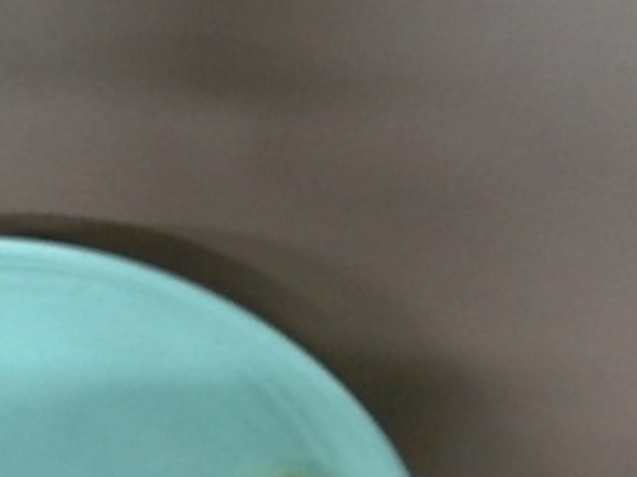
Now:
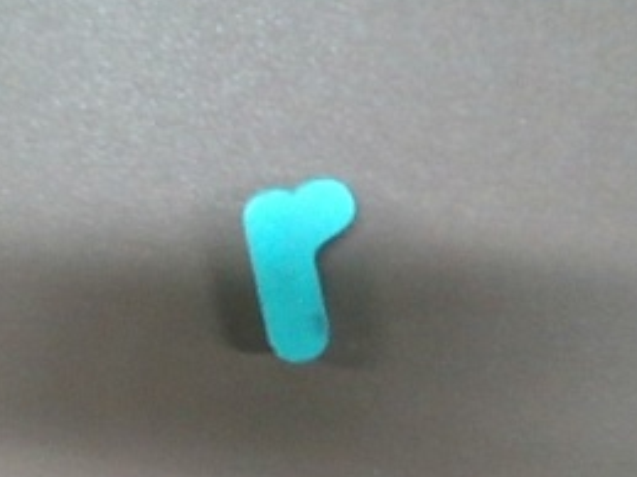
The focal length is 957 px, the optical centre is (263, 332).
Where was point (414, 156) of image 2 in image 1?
out of view
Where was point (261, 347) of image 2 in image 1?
out of view
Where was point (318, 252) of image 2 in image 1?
out of view
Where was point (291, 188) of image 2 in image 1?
out of view
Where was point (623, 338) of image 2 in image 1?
out of view
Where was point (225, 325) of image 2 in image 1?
out of view
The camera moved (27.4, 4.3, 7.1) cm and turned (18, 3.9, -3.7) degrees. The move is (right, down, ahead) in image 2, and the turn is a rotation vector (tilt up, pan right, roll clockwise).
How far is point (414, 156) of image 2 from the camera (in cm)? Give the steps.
Same point in image 1: out of view, so can't triangulate
Depth by eye ≈ 14.2 cm
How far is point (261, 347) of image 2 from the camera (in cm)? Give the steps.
Same point in image 1: out of view, so can't triangulate
Depth by eye ≈ 14.5 cm
